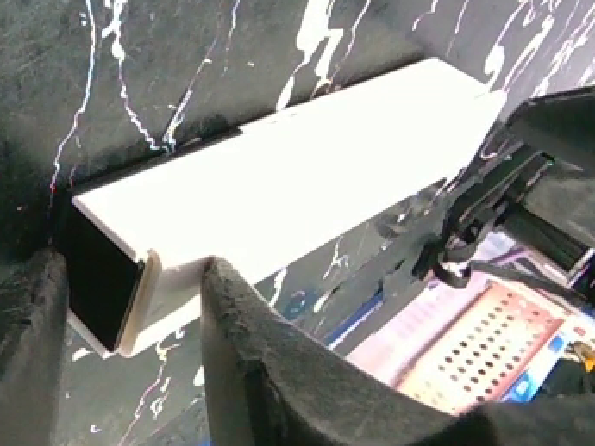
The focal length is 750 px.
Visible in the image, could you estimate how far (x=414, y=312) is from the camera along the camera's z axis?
79.2cm

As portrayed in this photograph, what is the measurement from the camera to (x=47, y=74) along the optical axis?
0.368 feet

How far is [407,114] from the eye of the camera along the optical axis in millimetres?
216

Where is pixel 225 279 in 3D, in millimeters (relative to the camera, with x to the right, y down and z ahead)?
(-12, 9, 125)

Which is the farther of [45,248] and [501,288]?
[501,288]

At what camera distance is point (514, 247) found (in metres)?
0.556

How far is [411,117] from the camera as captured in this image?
0.707 ft

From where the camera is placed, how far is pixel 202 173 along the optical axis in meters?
0.155

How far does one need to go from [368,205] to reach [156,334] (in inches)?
2.90

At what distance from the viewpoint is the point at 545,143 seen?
274 millimetres

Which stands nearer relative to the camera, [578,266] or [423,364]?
[578,266]

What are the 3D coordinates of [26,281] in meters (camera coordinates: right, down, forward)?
(-0.044, 0.010, 0.116)

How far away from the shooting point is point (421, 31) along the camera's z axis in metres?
0.232

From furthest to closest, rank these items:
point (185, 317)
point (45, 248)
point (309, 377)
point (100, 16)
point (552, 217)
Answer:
point (552, 217), point (185, 317), point (45, 248), point (100, 16), point (309, 377)

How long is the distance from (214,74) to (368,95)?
0.071m

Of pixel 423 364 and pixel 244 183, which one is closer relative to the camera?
pixel 244 183

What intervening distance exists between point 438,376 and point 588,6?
0.533 metres

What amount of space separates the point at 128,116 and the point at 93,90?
14mm

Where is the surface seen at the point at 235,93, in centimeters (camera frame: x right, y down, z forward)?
(-1.4, -2.9, 16.5)

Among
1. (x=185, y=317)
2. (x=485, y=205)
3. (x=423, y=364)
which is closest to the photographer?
(x=185, y=317)

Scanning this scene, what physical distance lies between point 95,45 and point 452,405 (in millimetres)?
766

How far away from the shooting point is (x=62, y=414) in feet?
0.669

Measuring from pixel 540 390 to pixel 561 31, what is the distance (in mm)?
578
